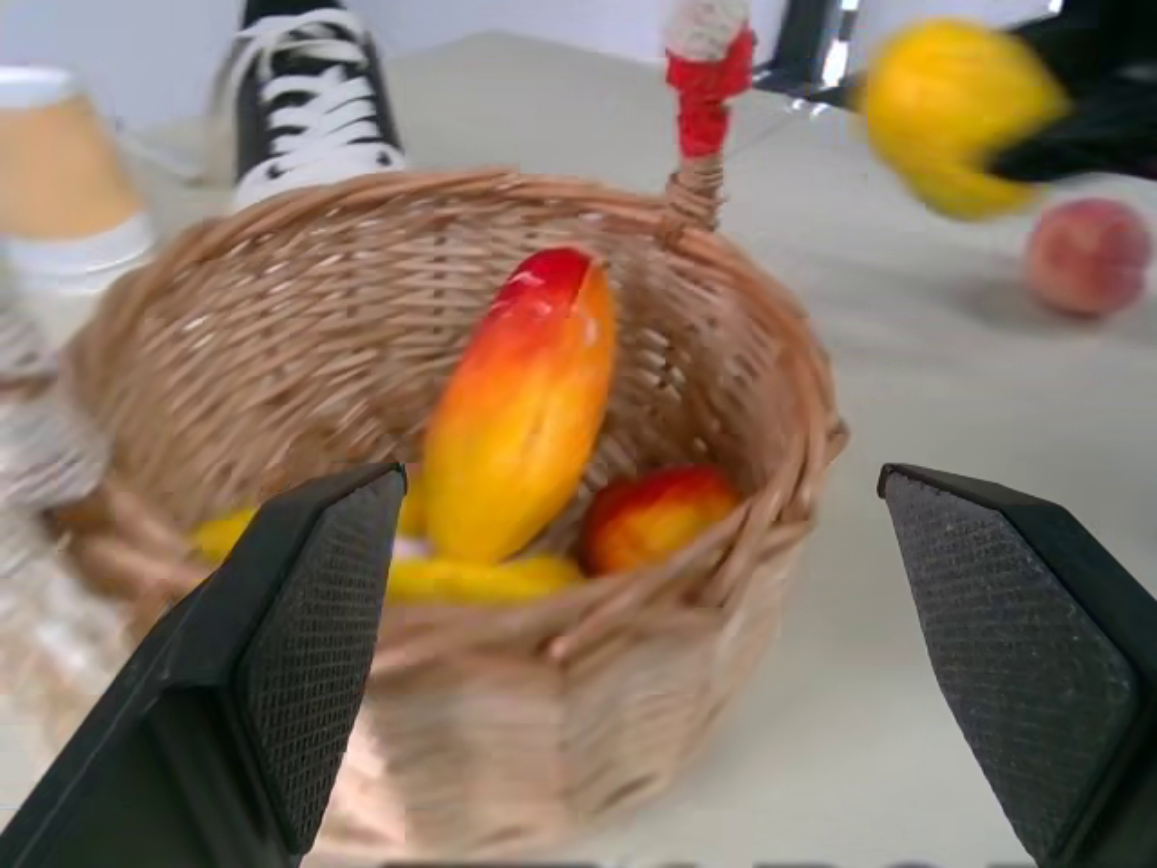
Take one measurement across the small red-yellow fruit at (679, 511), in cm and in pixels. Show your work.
True span: about 4.8 cm
Endpoints: (582, 542), (738, 493)
Apparent span = sqrt((738 - 582)^2 + (542 - 493)^2) = 164 px
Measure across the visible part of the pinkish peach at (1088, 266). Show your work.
True span: about 6.5 cm
Endpoints: (1088, 198), (1088, 317)
Apparent span = 317 - 198 = 119 px
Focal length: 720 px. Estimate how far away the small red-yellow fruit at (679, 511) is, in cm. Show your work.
Distance from the camera = focal length * true span / apparent span = 720 * 4.8 / 164 = 21.1 cm
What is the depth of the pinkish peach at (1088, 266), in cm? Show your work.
Distance from the camera = focal length * true span / apparent span = 720 * 6.5 / 119 = 39.3 cm
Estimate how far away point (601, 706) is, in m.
0.148
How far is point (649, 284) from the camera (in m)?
0.251
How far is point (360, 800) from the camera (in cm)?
16.2
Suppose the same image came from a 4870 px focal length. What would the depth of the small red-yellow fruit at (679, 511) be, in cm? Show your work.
Distance from the camera = focal length * true span / apparent span = 4870 * 4.8 / 164 = 142.5 cm
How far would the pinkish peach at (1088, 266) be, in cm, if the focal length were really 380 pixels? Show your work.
Distance from the camera = focal length * true span / apparent span = 380 * 6.5 / 119 = 20.8 cm
